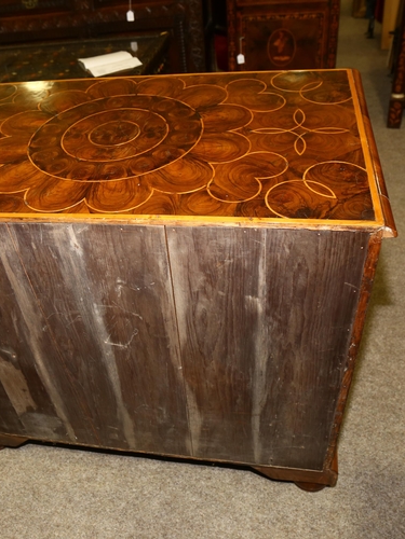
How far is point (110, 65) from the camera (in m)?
2.074
